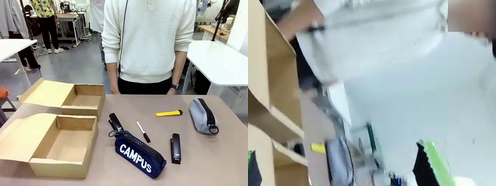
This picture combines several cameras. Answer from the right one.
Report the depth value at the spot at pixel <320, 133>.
106.5 centimetres
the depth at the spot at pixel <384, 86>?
426.5 centimetres
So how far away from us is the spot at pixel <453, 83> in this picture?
444.5 centimetres
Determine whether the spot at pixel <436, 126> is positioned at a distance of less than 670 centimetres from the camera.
yes
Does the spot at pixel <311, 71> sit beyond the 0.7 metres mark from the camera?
yes
